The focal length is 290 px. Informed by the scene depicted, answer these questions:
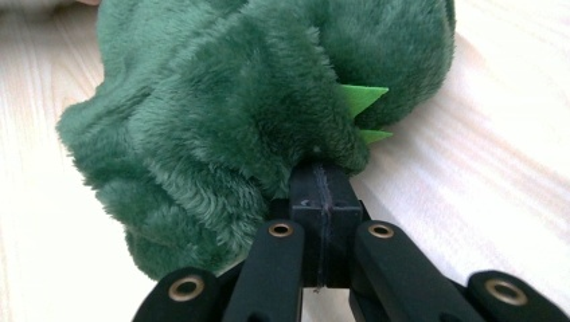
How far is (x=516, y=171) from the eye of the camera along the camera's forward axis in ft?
0.37

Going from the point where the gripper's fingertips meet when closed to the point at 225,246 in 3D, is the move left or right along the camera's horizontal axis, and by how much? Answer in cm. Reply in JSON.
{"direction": "left", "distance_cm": 2.6}

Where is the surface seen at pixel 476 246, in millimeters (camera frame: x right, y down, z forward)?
(69, 31, 105)

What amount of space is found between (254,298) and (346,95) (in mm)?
58

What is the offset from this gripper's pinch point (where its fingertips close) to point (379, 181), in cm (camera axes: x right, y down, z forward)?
(3.1, 0.2, 0.9)

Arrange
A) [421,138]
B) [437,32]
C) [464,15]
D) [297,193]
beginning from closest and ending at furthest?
[297,193]
[437,32]
[421,138]
[464,15]

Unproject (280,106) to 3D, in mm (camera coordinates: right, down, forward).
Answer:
(-1, -18, 98)

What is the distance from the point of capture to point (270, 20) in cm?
8.9

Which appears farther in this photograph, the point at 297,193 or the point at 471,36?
the point at 471,36

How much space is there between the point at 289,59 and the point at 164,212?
0.211ft

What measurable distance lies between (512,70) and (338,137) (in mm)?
106

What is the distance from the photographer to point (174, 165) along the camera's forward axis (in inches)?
3.83

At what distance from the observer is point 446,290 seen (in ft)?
0.17

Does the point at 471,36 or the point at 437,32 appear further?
the point at 471,36

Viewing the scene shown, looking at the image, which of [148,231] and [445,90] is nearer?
[148,231]

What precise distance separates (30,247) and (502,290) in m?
0.18

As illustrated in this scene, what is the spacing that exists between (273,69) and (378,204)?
6.7cm

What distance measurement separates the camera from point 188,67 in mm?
91

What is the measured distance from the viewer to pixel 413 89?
11.0cm

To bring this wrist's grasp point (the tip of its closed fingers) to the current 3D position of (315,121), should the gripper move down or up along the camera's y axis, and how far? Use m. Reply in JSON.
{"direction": "up", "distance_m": 0.018}

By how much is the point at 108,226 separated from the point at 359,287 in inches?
4.69

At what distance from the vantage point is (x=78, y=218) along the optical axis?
140 millimetres

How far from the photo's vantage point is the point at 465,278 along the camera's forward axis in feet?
0.33

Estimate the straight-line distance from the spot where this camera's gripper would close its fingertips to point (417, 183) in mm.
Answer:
46

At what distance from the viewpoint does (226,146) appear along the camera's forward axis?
0.10 m

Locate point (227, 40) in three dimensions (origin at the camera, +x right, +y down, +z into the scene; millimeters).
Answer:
(-18, -37, 90)

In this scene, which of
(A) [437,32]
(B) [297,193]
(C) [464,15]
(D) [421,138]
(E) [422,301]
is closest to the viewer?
(E) [422,301]
